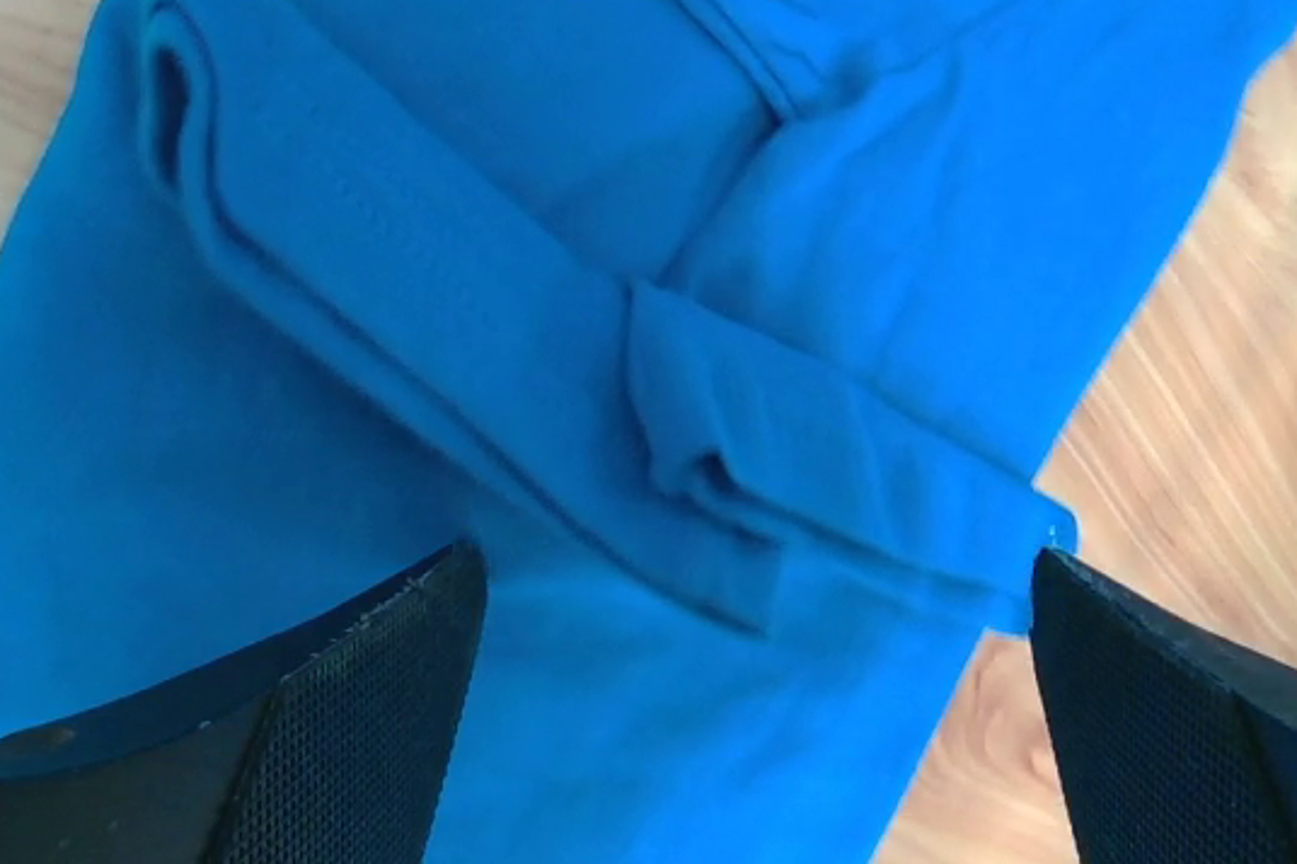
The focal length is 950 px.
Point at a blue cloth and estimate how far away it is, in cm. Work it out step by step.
Location: (681, 235)
Endpoints: (88, 45), (1069, 534)
Size in pixels = sqrt((1069 - 88)**2 + (534 - 45)**2) = 1096 px
Actual size ~ 20.1 cm
Distance from the camera = focal length * actual size / size in pixels = 950 * 20.1 / 1096 = 17.4 cm
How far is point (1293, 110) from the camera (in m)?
0.29
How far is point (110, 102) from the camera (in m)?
0.12
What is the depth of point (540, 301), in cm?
14.2
